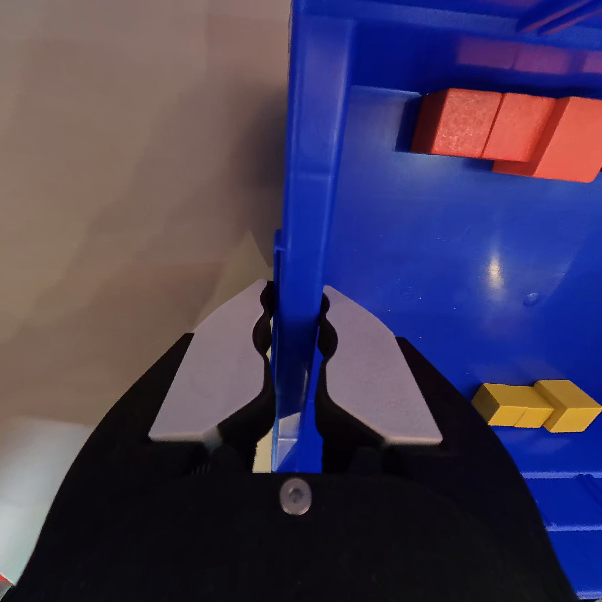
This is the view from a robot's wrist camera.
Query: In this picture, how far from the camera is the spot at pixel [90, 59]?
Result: 4.1 in
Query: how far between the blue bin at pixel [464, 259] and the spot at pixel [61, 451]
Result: 12.7 in
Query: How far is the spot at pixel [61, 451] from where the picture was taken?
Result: 8.5 in
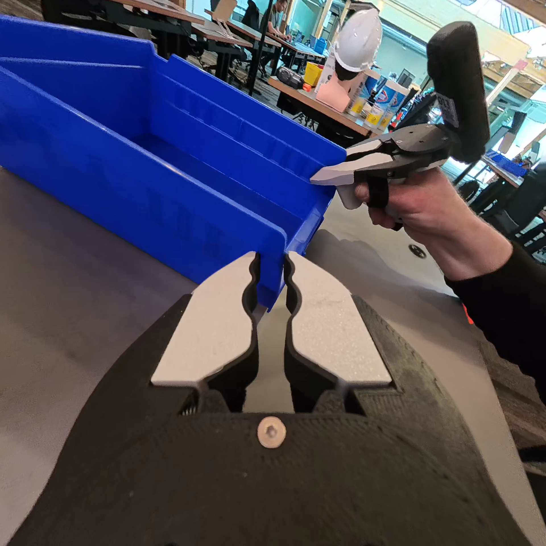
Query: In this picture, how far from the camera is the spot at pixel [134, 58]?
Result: 10.5 in
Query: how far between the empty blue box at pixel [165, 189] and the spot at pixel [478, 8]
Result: 318.9 in
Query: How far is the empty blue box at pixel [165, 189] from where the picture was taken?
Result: 5.6 in
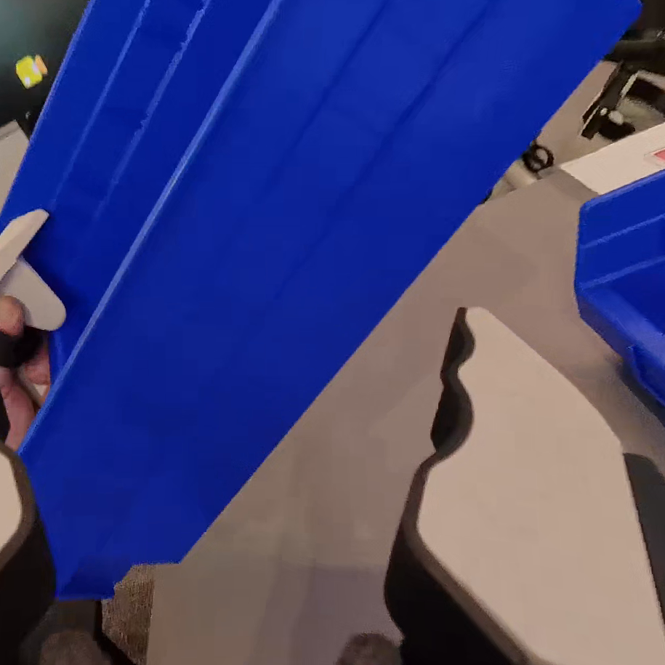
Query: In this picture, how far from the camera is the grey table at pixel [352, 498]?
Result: 15.5 in
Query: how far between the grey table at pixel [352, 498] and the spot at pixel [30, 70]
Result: 152.0 in
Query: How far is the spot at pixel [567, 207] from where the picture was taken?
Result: 22.7 in
